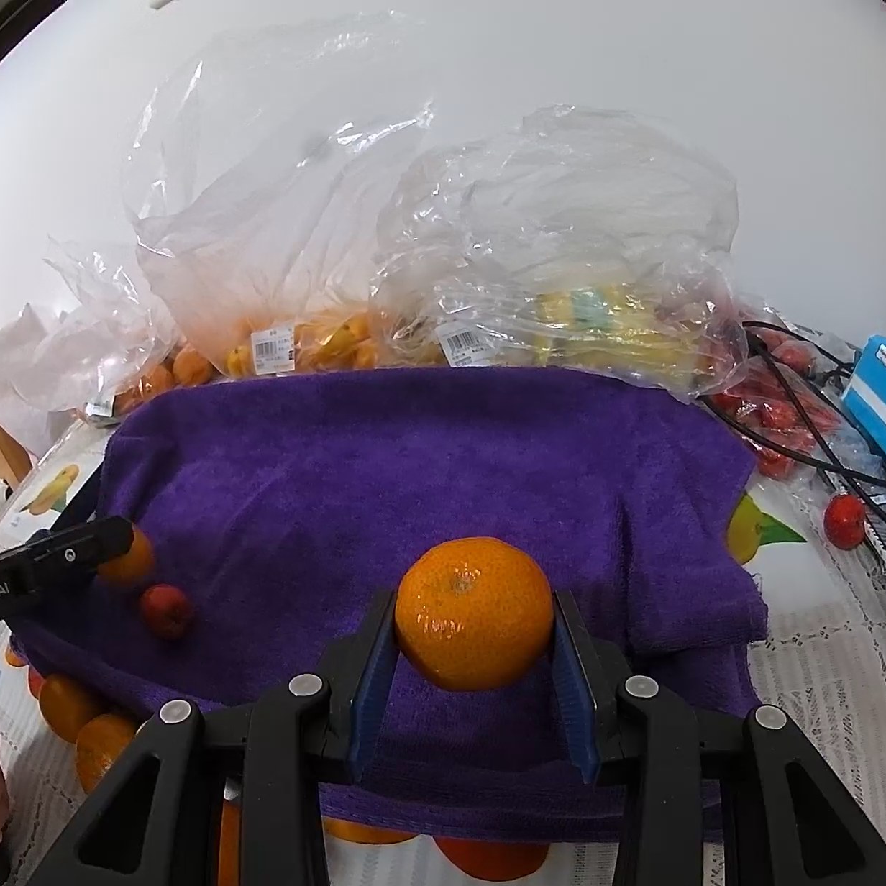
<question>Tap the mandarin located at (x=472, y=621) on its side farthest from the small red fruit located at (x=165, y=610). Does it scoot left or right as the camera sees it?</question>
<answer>left</answer>
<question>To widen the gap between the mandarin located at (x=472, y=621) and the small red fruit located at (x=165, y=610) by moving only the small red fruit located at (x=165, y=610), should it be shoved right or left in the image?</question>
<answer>left</answer>
